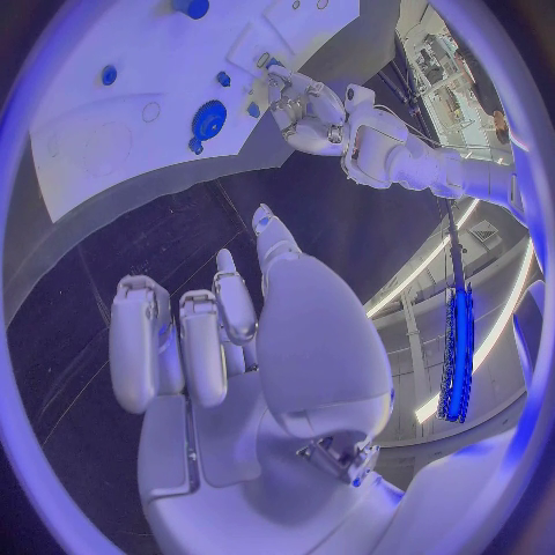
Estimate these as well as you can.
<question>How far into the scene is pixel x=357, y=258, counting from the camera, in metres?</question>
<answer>around 1.029 metres</answer>
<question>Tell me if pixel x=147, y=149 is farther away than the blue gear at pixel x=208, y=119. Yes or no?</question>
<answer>no</answer>
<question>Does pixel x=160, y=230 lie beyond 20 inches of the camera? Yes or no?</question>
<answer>yes</answer>
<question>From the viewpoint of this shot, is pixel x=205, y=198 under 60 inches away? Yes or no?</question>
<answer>yes</answer>
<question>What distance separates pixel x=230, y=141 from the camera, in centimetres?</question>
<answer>around 29.5 centimetres</answer>
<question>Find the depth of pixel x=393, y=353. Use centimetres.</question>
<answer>around 205.3 centimetres</answer>
